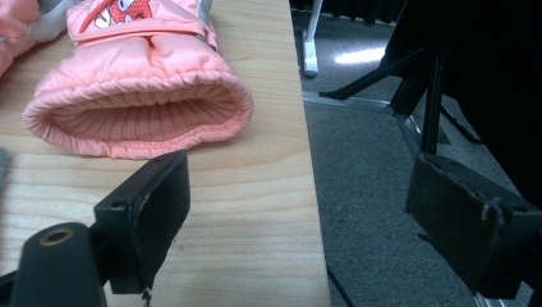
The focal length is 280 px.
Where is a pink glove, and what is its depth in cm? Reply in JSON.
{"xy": [138, 106], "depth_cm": 13.9}
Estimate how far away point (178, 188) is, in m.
0.09
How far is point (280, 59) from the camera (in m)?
0.25
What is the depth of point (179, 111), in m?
0.14
